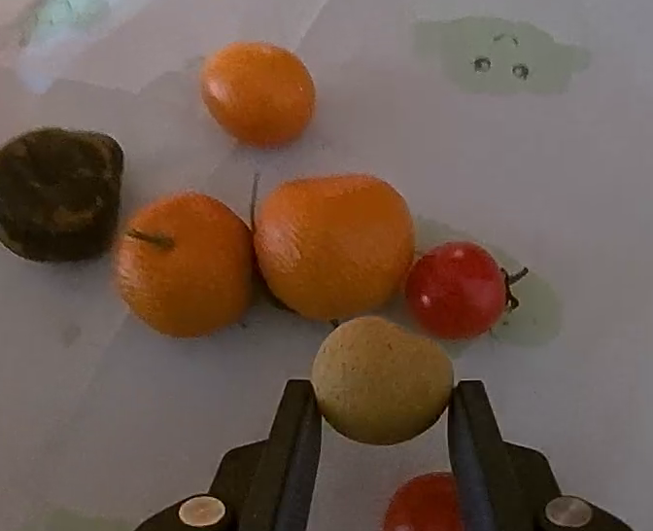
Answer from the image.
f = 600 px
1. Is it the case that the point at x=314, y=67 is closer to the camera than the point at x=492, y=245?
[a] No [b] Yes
[a] No
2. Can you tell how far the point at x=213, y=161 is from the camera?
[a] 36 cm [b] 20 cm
[b] 20 cm
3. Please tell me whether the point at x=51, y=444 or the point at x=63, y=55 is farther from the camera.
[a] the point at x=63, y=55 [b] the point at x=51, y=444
[a] the point at x=63, y=55
